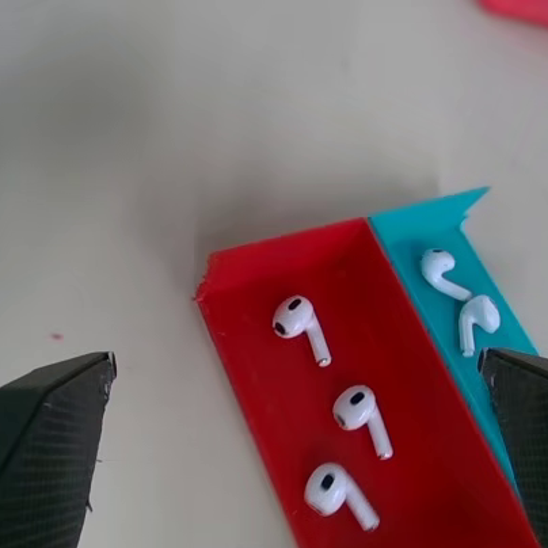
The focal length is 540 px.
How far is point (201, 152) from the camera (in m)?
0.293
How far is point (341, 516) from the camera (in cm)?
22.8
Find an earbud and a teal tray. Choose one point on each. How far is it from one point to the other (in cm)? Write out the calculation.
Earbud: pixel (330, 487), depth ~ 22.3 cm
Teal tray: pixel (430, 224), depth ~ 28.9 cm
Gap in the image plane ~ 13.7 cm
Depth gap = 28.9 - 22.3 = 6.6 cm
Distance = sqrt(gap in the image plane**2 + depth gap**2) = sqrt(13.7**2 + 6.6**2) = 15.2 cm
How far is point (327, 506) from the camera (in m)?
0.221
